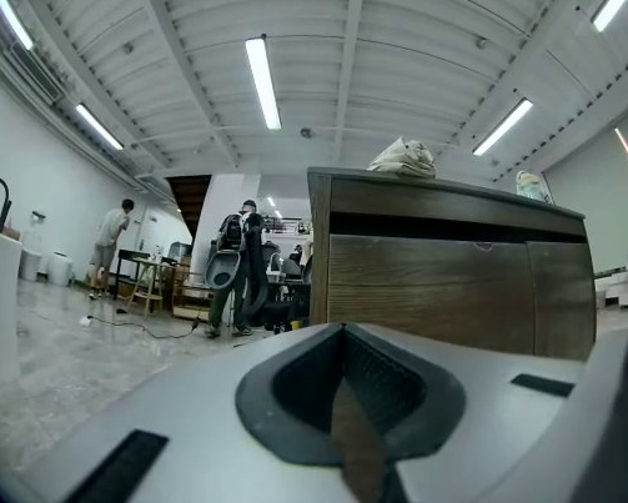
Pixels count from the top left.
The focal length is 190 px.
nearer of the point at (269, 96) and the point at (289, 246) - the point at (269, 96)
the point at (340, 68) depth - 5 ft
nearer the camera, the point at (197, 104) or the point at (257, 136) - the point at (197, 104)
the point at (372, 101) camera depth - 6 ft
